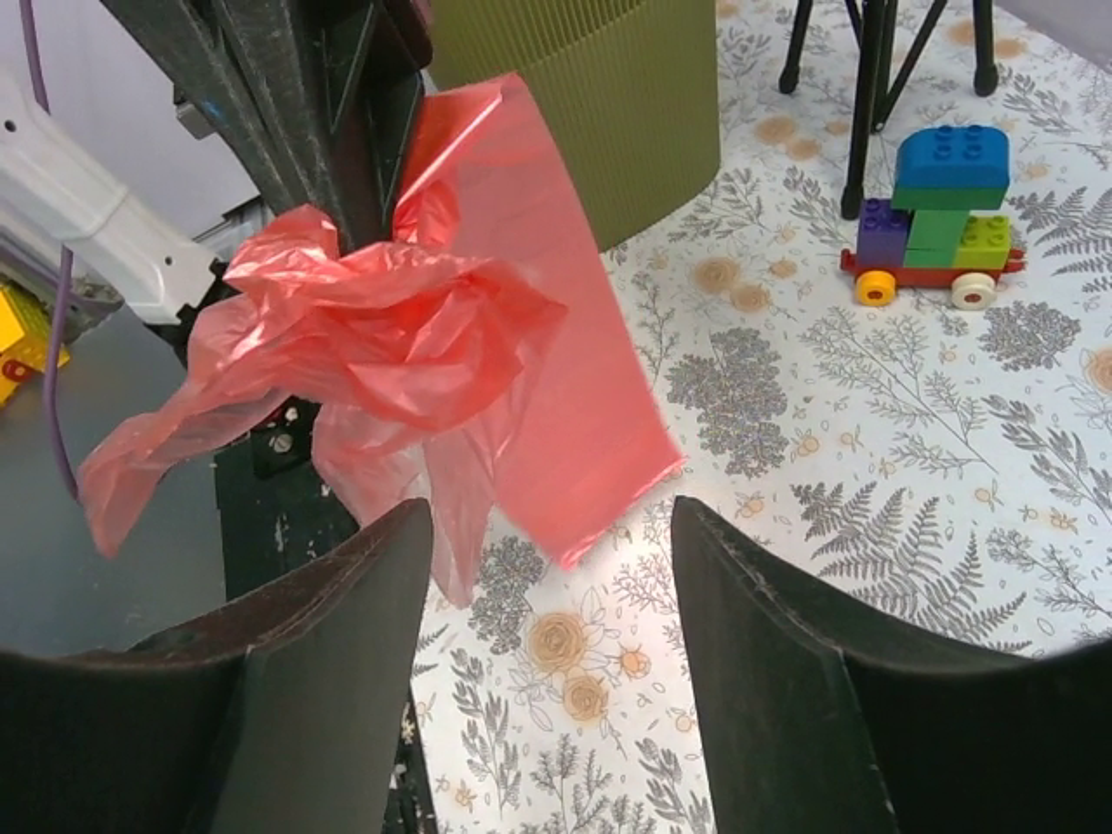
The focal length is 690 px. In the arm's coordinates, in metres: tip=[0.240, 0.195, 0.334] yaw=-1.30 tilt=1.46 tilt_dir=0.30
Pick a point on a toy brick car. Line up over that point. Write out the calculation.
Toy brick car: pixel (930, 218)
Going straight down, the gripper lands at: (701, 738)
Offset right in the picture ≈ 0.192 m
Offset up in the picture ≈ 0.295 m
Picture right, in the arm's axes = (cos(yaw), sin(yaw)) = (cos(-1.30), sin(-1.30)) = (0.267, -0.964)
Picture up, in the arm's axes = (-sin(yaw), cos(yaw)) = (0.964, 0.267)
Move = offset right × picture right + offset up × picture up = 0.192 × (0.267, -0.964) + 0.295 × (0.964, 0.267) = (0.336, -0.106) m
Target = tip + move = (0.240, 0.195) + (0.336, -0.106) = (0.576, 0.089) m
Distance to move = √(0.336² + (-0.106)²) = 0.352 m
Already lined up (within 0.02 m)? 0.352 ≥ 0.02, so no
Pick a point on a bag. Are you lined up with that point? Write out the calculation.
Bag: pixel (400, 350)
Going straight down, the gripper lands at: (701, 738)
Offset right in the picture ≈ -0.014 m
Offset up in the picture ≈ 0.012 m
Picture right, in the arm's axes = (cos(yaw), sin(yaw)) = (cos(-1.30), sin(-1.30)) = (0.267, -0.964)
Picture up, in the arm's axes = (-sin(yaw), cos(yaw)) = (0.964, 0.267)
Move = offset right × picture right + offset up × picture up = -0.014 × (0.267, -0.964) + 0.012 × (0.964, 0.267) = (0.008, 0.017) m
Target = tip + move = (0.240, 0.195) + (0.008, 0.017) = (0.248, 0.212) m
Distance to move = √(0.008² + 0.017²) = 0.019 m
Lined up (within 0.02 m)? 0.019 < 0.02, so yes
